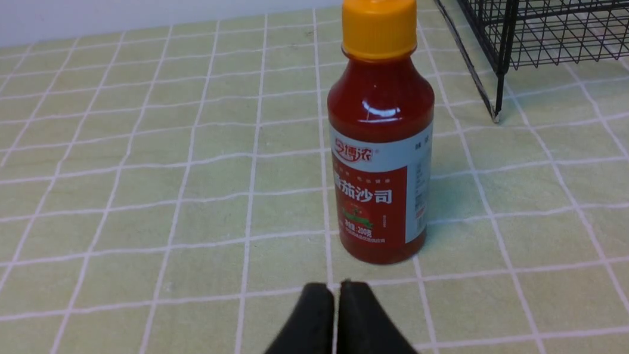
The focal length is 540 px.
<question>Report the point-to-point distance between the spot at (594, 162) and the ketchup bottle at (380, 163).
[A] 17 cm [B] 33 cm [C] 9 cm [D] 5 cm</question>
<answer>[A]</answer>
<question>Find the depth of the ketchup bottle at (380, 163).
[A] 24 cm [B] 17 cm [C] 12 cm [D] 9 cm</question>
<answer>[A]</answer>
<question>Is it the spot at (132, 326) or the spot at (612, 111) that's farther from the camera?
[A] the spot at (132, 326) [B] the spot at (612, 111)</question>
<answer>[B]</answer>
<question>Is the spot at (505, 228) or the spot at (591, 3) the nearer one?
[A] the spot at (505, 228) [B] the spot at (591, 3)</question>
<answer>[A]</answer>
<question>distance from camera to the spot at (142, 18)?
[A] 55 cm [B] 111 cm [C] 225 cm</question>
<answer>[A]</answer>
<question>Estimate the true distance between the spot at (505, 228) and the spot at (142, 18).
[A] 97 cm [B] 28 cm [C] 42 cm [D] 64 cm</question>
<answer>[C]</answer>
